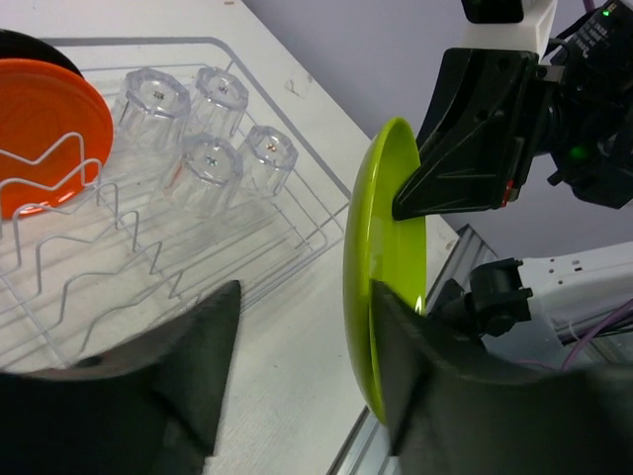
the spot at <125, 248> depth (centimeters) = 40
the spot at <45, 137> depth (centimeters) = 33
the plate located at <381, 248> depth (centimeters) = 23
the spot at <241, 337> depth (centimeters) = 43
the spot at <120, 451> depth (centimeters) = 6
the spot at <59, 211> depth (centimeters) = 38
